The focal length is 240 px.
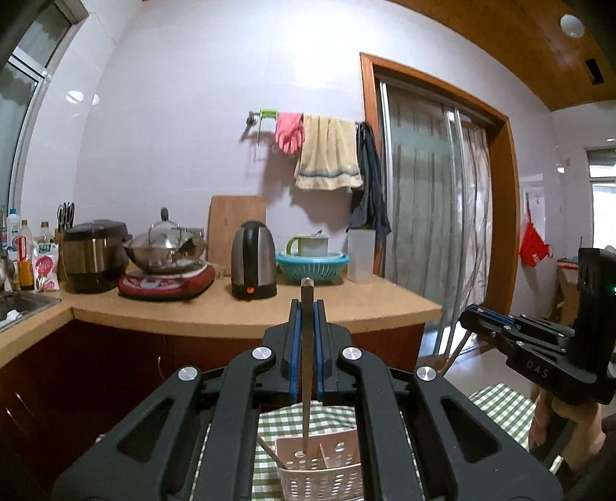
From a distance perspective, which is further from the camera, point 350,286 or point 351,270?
point 351,270

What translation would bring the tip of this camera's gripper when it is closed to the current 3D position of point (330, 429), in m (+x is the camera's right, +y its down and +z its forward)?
(0.050, 0.358, 0.276)

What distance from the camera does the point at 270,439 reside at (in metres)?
0.365

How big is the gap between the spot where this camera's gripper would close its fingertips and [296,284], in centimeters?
76.7

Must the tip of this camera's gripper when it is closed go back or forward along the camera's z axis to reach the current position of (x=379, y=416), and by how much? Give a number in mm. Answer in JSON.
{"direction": "back", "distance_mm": 84}

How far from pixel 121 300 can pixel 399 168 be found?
1.651m

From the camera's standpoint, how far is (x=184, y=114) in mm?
947

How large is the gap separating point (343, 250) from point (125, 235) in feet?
3.244

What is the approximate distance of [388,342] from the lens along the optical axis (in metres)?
0.614

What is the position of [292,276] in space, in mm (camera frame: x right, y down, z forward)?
(-57, 101, 880)

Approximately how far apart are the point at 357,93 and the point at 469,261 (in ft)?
5.155

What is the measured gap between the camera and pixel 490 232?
1693 millimetres

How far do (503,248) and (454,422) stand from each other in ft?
7.273

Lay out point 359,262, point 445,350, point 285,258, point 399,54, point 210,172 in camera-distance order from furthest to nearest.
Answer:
point 445,350
point 399,54
point 210,172
point 359,262
point 285,258

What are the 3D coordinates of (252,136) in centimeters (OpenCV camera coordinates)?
(-26.5, -53.8, 102.7)

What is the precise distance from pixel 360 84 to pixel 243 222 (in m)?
1.004

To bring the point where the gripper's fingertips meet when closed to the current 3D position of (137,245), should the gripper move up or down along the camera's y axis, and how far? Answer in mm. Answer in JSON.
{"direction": "up", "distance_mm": 46}

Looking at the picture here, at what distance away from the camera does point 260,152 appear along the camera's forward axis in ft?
3.422

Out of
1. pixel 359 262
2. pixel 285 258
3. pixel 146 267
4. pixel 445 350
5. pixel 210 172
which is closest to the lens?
pixel 146 267

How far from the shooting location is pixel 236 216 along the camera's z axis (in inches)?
39.95

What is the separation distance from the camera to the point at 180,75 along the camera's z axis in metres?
0.906

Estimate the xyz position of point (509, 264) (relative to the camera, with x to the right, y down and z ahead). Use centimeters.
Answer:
(169.1, 13.4, 144.8)

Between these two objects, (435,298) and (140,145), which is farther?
(435,298)

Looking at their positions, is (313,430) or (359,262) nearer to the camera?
(313,430)

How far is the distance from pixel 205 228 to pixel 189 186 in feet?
0.715

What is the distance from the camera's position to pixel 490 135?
1537 millimetres

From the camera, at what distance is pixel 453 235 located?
4.781 ft
